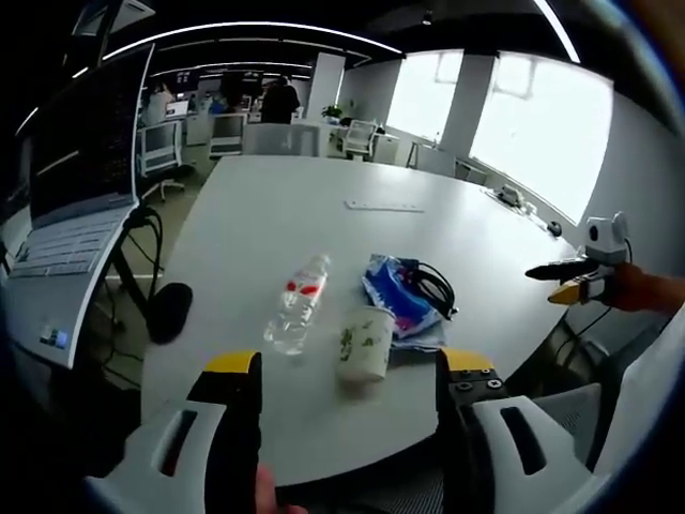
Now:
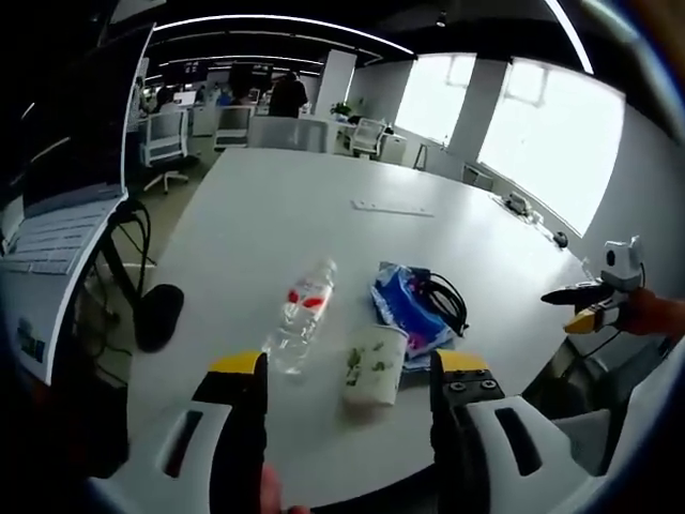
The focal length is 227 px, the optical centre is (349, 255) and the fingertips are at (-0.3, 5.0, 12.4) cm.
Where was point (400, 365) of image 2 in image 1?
[389, 342]
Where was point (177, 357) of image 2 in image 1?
[187, 347]
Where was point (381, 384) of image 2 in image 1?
[371, 358]
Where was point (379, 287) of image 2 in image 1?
[369, 276]
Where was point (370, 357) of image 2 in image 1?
[360, 334]
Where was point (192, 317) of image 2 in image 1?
[200, 311]
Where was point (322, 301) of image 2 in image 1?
[317, 289]
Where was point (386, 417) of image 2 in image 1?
[379, 391]
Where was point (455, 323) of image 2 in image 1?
[443, 307]
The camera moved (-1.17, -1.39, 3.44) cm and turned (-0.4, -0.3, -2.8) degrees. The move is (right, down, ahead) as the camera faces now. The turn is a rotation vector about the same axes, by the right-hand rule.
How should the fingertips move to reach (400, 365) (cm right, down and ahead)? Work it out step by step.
Match in image 1: (389, 342)
Lens distortion: too large to triangulate
Estimated depth ≈ 21.1 cm
Right of the camera ≈ 5.3 cm
Down from the camera ≈ 11.4 cm
From the fingertips = (right, down, depth) - fingertips = (5.3, 11.4, 21.1) - (-0.3, 5.0, 12.4) = (5.6, 6.4, 8.7) cm
Is that point where the fingertips would close? no
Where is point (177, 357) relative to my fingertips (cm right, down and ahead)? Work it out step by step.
Match in image 1: (187, 347)
Lens distortion: too large to triangulate
Estimated depth ≈ 19.0 cm
Right of the camera ≈ -20.5 cm
Down from the camera ≈ 12.0 cm
From the fingertips = (right, down, depth) - fingertips = (-20.5, 12.0, 19.0) - (-0.3, 5.0, 12.4) = (-20.2, 7.0, 6.6) cm
Is that point where the fingertips would close? no
